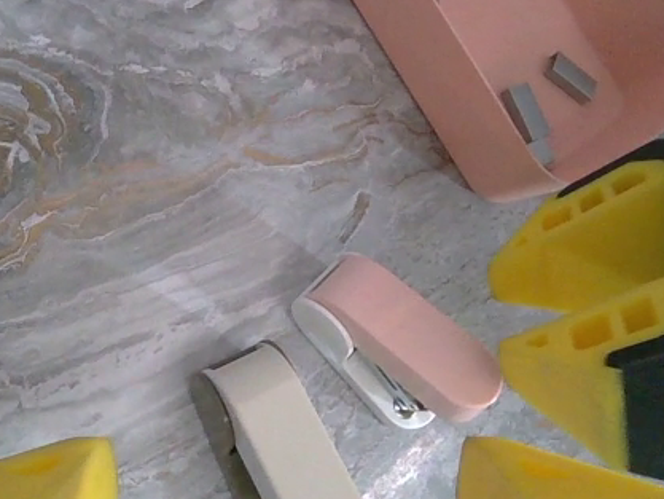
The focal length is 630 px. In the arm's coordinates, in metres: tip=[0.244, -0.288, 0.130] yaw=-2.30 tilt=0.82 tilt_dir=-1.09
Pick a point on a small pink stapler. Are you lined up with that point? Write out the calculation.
Small pink stapler: at (410, 362)
Going straight down, the gripper lands at: (158, 453)
Error right in the image ≈ 0.070 m
Error up in the image ≈ 0.027 m
Image right, in the arm's axes = (cos(yaw), sin(yaw)) = (cos(-2.30), sin(-2.30)) = (-0.666, -0.746)
Image up, in the arm's axes = (-sin(yaw), cos(yaw)) = (0.746, -0.666)
Move = error right × image right + error up × image up = 0.070 × (-0.666, -0.746) + 0.027 × (0.746, -0.666) = (-0.026, -0.070) m
Target = tip + move = (0.244, -0.288) + (-0.026, -0.070) = (0.218, -0.358) m
Length of the move = √((-0.026)² + (-0.070)²) = 0.075 m
Lined up (within 0.02 m)? 0.075 ≥ 0.02, so no
